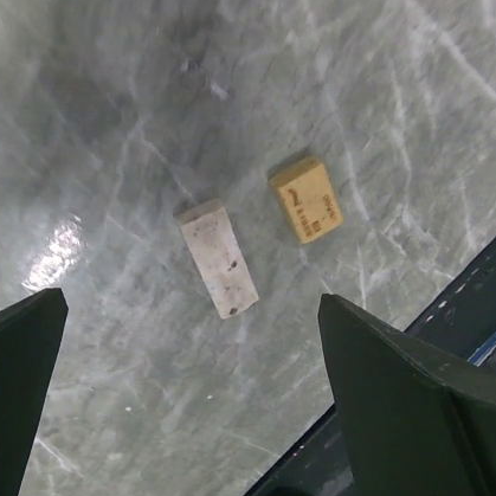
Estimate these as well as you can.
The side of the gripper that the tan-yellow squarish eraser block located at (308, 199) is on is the right.
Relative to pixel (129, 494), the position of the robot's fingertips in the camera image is higher.
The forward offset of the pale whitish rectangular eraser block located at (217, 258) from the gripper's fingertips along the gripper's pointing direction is 0.041 m.
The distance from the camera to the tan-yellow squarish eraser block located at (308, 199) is 0.198 m.
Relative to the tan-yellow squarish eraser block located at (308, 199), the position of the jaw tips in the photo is lower.
